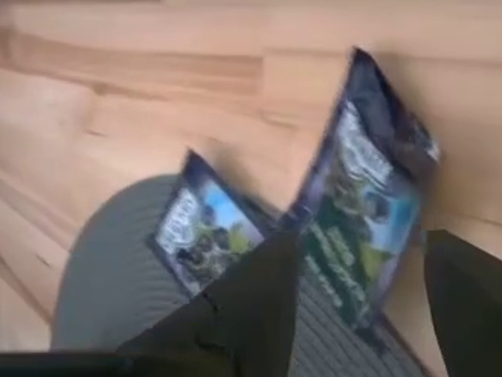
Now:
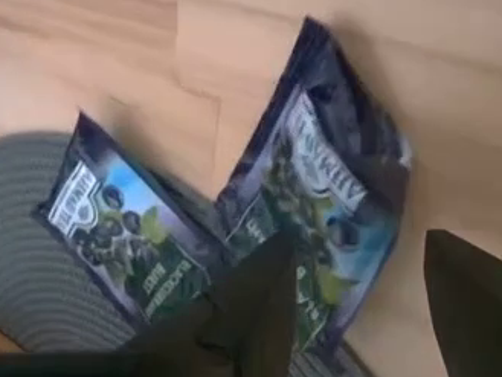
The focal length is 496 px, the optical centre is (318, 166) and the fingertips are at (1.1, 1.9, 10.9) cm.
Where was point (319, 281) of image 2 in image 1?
[362, 258]
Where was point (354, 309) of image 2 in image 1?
[388, 285]
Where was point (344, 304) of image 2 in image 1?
[379, 280]
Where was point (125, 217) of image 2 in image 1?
[216, 233]
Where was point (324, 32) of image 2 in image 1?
[367, 56]
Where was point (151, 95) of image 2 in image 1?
[244, 133]
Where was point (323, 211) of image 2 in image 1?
[361, 191]
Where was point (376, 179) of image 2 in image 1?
[404, 159]
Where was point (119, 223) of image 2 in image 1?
[211, 239]
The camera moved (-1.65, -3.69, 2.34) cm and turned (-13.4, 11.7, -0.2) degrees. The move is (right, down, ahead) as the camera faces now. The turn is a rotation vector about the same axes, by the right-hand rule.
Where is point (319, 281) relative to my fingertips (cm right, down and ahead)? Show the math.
Same point in image 1: (362, 258)
Lens distortion: small
With the camera's turn undone = (362, 258) rotated by (13.4, -11.7, 0.2) degrees = (260, 141)
Shift in y = 141 − 281 = -140 px
Pixels from centre = 141 − 166 = -25 px
Depth = (focal length × move down − pixels from centre × move ahead) ÷ shift = (496 × (-3.69) − (-25) × 2.34) ÷ (-140) = (-1830.24 − (-58.5)) ÷ (-140) = -1771.74 ÷ (-140) = 12.7 cm
Right of the camera = (x − centre x) × depth ÷ focal length = (319 − 318) × 12.7 ÷ 496 = 0.0 cm
Down from the camera = (y − centre y) × depth ÷ focal length = (281 − 166) × 12.7 ÷ 496 = 2.9 cm
From the fingertips = (right, down, depth) − fingertips = (0.0, 2.9, 12.7) − (1.1, 1.9, 10.9) = (-1.1, 1.0, 1.8) cm
If I closed now, would that point be between the fingertips? maybe
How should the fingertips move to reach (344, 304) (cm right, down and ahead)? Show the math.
Same point in image 1: (379, 280)
Lens distortion: small
With the camera's turn undone = (379, 280) rotated by (13.4, -11.7, 0.2) degrees = (276, 161)
Shift in y = 161 − 304 = -143 px
Pixels from centre = 161 − 166 = -5 px
Depth = (focal length × move down − pixels from centre × move ahead) ÷ shift = (496 × (-3.69) − (-5) × 2.34) ÷ (-143) = (-1830.24 − (-11.7)) ÷ (-143) = -1818.54 ÷ (-143) = 12.7 cm
Right of the camera = (x − centre x) × depth ÷ focal length = (344 − 318) × 12.7 ÷ 496 = 0.7 cm
Down from the camera = (y − centre y) × depth ÷ focal length = (304 − 166) × 12.7 ÷ 496 = 3.5 cm
From the fingertips = (right, down, depth) − fingertips = (0.7, 3.5, 12.7) − (1.1, 1.9, 10.9) = (-0.4, 1.6, 1.8) cm
If I closed now, would that point be between the fingertips? no
